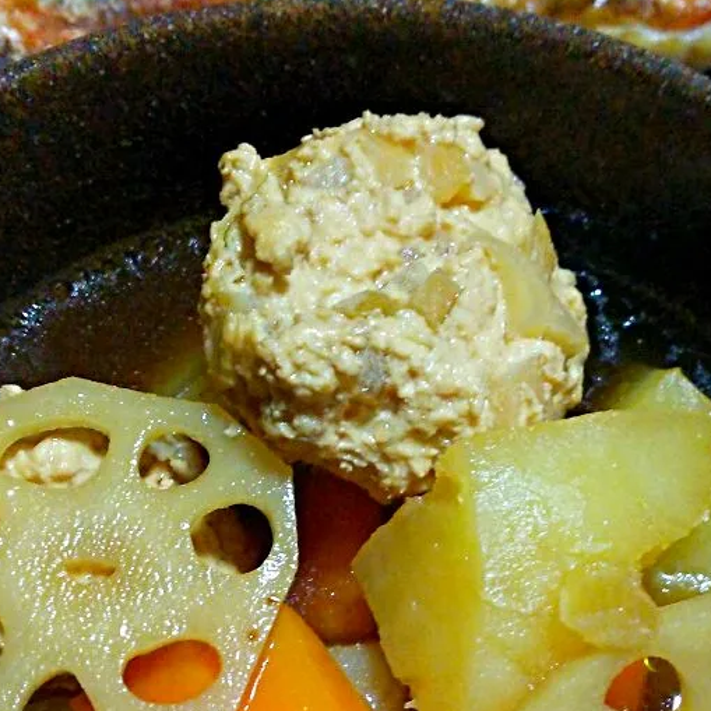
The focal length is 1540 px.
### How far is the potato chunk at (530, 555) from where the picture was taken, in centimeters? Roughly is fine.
16 centimeters

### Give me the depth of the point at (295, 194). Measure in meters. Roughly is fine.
0.17 meters

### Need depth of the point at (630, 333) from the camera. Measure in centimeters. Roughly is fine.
21 centimeters

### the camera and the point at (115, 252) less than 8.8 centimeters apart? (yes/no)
no

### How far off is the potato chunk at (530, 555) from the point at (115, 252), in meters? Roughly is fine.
0.08 meters

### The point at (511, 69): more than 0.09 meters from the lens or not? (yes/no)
yes

